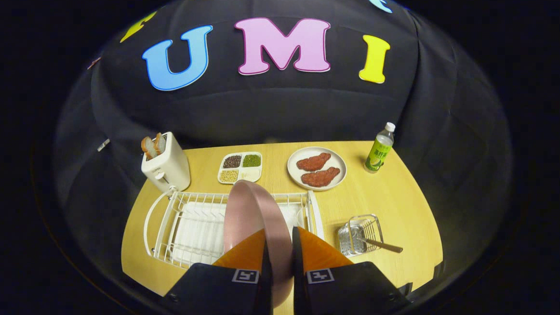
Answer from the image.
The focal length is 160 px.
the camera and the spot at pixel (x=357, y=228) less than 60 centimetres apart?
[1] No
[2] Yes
[2] Yes
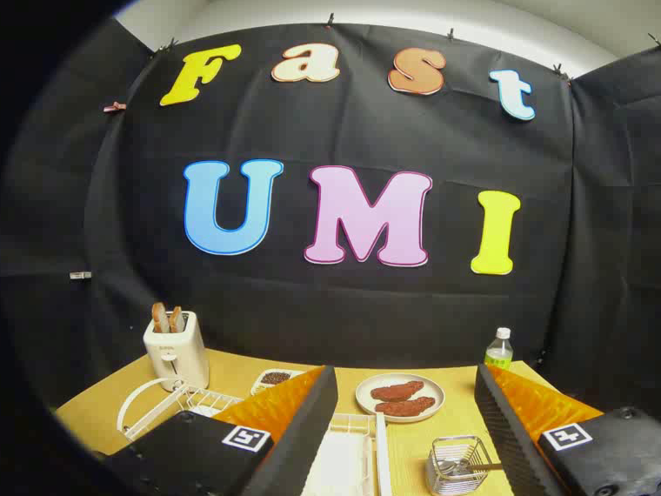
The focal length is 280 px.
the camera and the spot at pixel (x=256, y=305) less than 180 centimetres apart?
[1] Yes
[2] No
[1] Yes
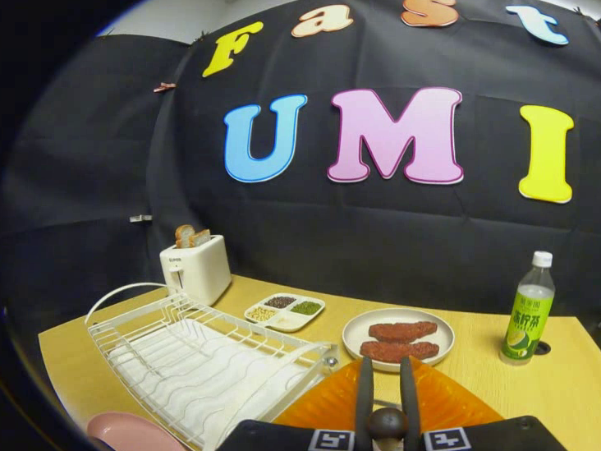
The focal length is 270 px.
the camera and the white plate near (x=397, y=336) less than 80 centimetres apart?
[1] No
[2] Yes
[2] Yes
